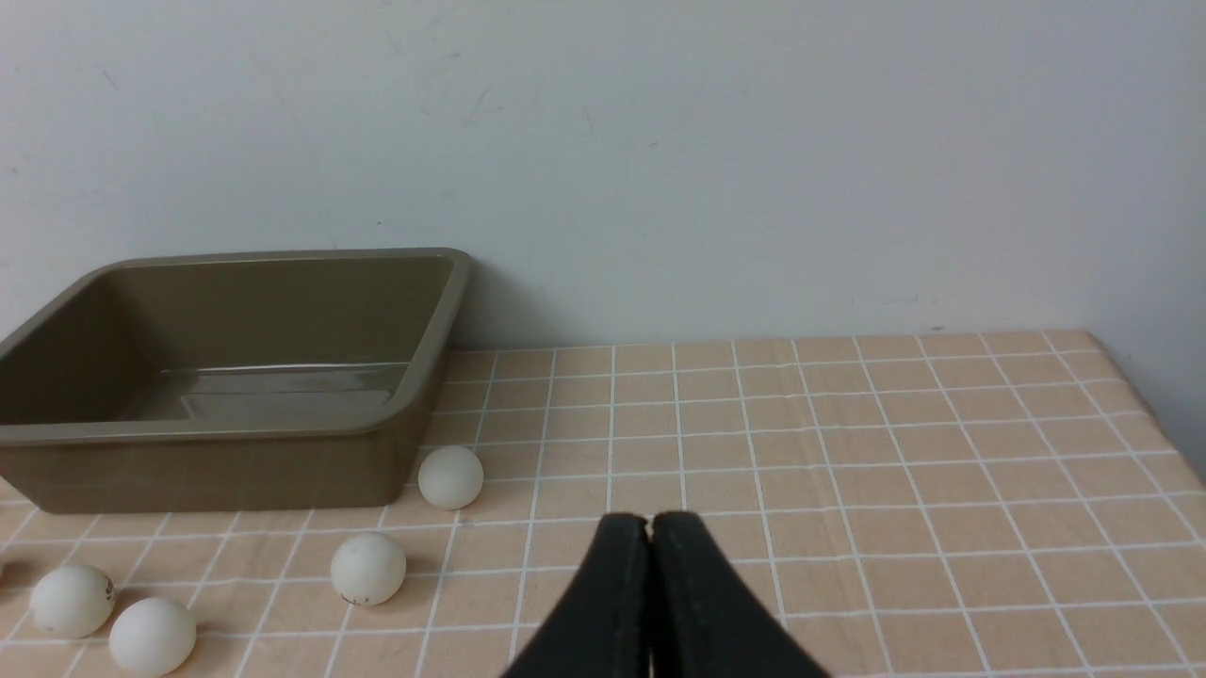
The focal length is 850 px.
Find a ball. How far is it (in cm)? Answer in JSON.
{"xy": [449, 469], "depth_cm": 52.5}
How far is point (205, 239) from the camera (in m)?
0.672
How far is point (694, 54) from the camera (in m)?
0.572
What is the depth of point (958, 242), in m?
0.636
